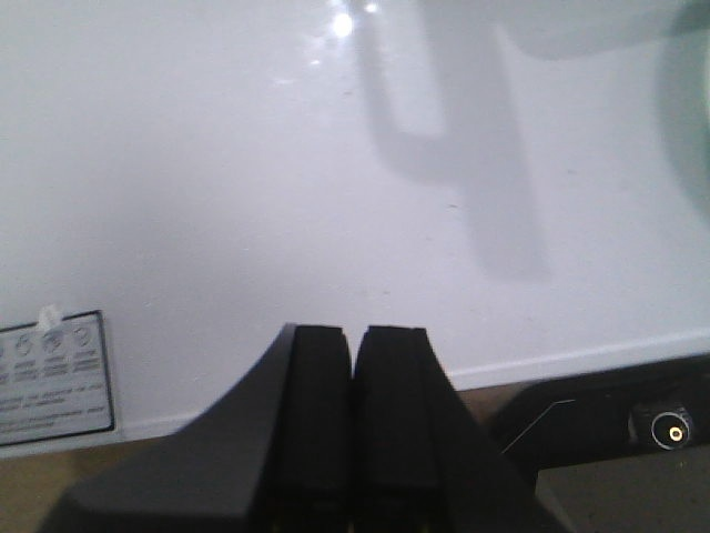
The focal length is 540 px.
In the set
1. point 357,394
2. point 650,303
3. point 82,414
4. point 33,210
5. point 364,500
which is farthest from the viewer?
point 33,210

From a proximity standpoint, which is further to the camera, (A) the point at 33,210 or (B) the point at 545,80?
(A) the point at 33,210

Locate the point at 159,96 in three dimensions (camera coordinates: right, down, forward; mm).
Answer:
(-120, -89, 335)

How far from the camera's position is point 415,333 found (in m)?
0.113

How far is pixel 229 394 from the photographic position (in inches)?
3.38

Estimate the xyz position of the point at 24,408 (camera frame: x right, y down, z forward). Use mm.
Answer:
(-195, 98, 323)

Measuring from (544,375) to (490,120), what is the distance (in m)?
0.138

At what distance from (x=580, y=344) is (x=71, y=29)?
0.360 meters

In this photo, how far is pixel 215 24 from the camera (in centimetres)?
33.4

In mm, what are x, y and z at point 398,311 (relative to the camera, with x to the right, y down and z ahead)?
(23, 38, 295)

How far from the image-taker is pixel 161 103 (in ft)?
1.096

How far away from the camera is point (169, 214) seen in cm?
32.4

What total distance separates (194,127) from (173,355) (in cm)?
13.5

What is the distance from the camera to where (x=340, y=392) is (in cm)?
9.1

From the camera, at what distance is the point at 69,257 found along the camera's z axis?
33.2cm

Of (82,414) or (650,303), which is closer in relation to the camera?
(650,303)

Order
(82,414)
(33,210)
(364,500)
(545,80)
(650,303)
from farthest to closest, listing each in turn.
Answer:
(33,210), (82,414), (545,80), (650,303), (364,500)

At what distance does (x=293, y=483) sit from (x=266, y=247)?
0.246m

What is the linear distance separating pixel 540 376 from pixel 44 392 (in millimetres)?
281

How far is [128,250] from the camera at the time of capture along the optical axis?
1.070 ft

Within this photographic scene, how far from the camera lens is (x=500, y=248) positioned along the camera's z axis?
0.290 m

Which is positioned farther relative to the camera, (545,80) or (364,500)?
(545,80)

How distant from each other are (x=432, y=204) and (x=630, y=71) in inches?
4.88
